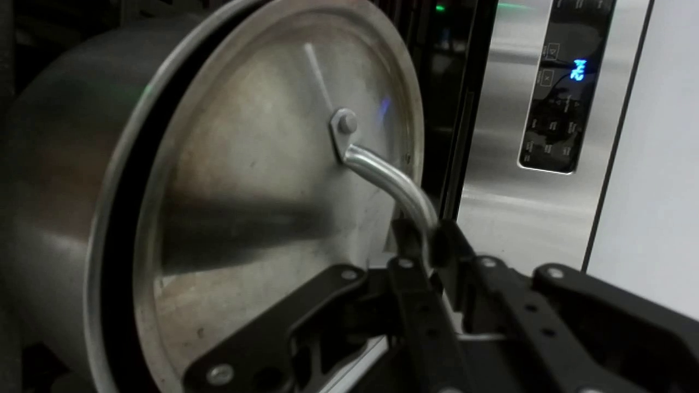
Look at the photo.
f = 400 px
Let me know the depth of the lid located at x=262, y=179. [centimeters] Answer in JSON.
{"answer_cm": 15}
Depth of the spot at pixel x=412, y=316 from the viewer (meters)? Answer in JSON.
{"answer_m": 0.09}
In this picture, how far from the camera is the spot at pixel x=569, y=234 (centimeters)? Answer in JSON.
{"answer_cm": 52}
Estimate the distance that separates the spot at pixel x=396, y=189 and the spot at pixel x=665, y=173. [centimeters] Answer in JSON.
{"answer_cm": 48}
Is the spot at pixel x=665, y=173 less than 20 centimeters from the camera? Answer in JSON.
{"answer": false}
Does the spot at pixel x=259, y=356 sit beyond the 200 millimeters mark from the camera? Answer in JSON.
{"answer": false}
